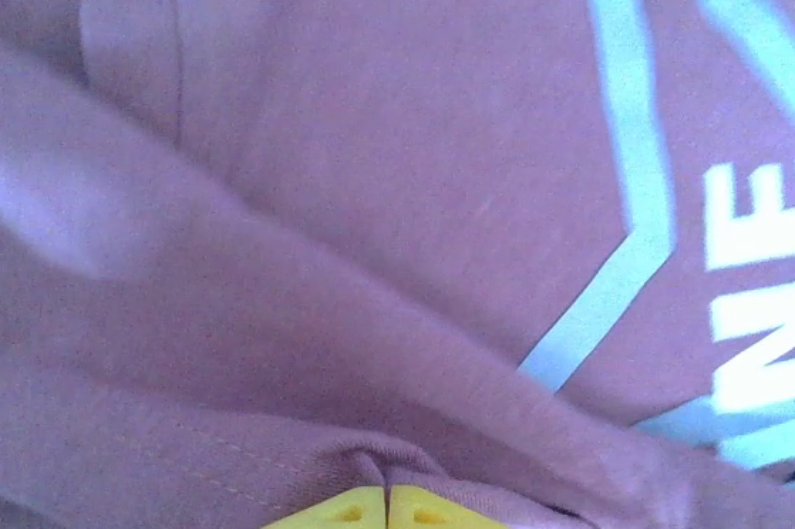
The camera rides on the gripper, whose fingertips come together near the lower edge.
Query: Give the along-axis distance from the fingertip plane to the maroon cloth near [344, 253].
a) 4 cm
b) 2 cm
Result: a
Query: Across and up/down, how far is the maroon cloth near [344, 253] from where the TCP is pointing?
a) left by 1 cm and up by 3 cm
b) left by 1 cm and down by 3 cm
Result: a
